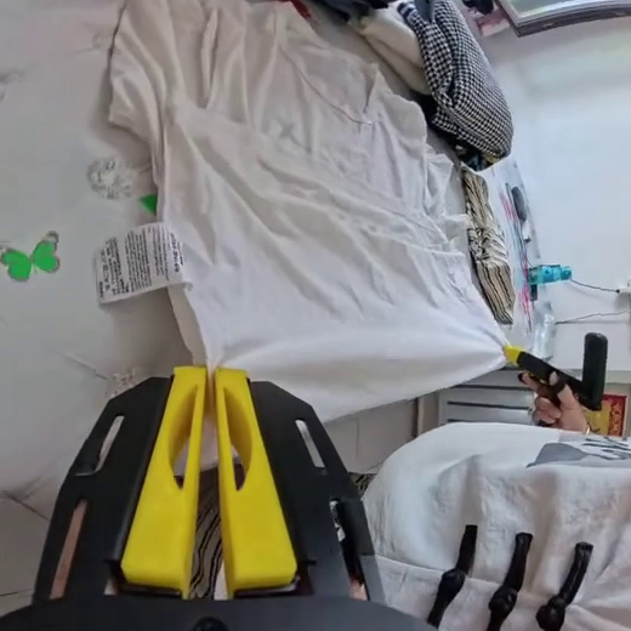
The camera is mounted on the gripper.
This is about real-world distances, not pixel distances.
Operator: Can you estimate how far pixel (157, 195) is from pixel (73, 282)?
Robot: 91 mm
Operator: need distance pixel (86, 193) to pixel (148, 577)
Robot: 220 mm
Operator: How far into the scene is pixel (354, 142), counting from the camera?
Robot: 418 mm
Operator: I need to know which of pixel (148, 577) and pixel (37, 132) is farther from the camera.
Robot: Pixel (37, 132)
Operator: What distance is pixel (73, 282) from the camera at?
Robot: 166 mm
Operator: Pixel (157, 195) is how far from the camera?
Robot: 221 mm
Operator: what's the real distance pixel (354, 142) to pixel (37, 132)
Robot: 357 mm
